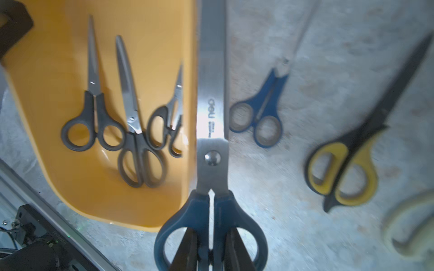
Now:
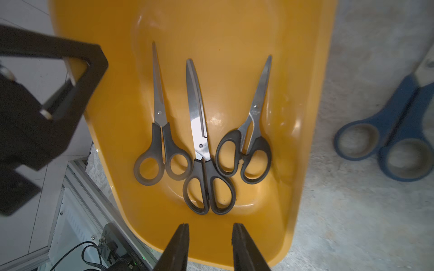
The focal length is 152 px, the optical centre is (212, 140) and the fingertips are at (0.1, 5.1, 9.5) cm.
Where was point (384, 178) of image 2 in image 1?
[256, 146]
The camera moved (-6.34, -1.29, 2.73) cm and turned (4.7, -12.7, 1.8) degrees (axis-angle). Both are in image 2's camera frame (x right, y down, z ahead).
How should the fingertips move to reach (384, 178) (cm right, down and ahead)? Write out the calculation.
Match in image 1: (256, 146)
Lens distortion: small
Corrected for the turn = (256, 146) rotated by (-4.7, 12.7, -1.8) degrees = (297, 158)
Parallax in x = 297 - 384 = -87 px
Pixels from centre = 297 - 212 = 85 px
Depth = (focal length * move right - pixels from centre * move ahead) / parallax = (152 * (-6.34) - 85 * 2.73) / (-87) = (-963.68 - 232.05) / (-87) = -1195.73 / (-87) = 13.7 cm
Right of the camera: about 15.6 cm
Down from the camera: about 3.3 cm
From the fingertips = (right, down, depth) - fingertips = (15.6, 3.3, 13.7) - (0.1, 5.1, 9.5) = (15.5, -1.8, 4.2) cm
Between the fingers? no
